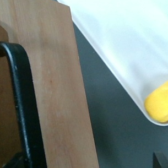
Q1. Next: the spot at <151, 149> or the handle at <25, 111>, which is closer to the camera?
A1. The handle at <25, 111>

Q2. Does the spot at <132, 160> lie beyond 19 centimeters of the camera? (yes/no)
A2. Yes

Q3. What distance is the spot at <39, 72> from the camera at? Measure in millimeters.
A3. 196 millimeters

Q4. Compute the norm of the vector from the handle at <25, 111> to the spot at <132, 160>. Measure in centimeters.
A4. 30.8 centimeters

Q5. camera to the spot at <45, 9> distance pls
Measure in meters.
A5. 0.220 meters

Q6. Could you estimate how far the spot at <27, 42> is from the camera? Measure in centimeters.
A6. 19.6 centimeters

